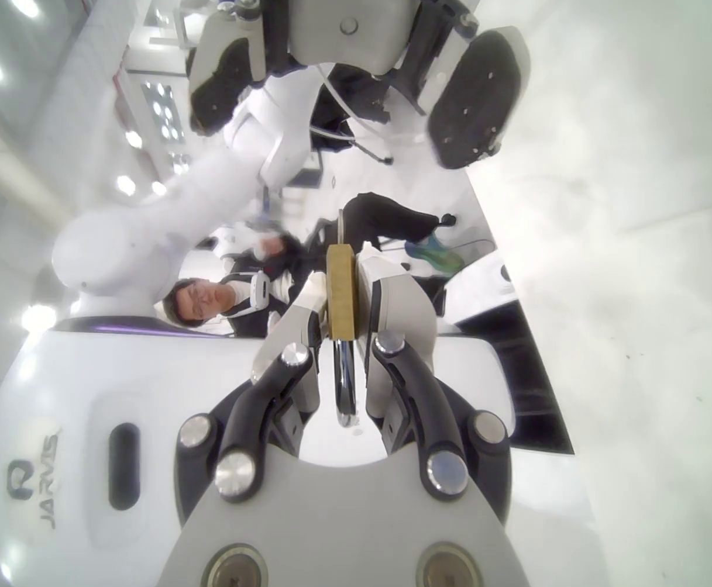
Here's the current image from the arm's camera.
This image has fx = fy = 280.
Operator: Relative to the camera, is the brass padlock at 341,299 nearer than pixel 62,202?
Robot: yes
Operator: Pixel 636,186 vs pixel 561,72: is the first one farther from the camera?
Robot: no
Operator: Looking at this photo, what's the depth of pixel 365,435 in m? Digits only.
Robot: 0.326
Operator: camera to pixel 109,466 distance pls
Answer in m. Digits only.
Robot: 0.217
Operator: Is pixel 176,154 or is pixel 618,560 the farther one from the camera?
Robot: pixel 176,154
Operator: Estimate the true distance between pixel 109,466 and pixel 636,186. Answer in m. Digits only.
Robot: 0.478
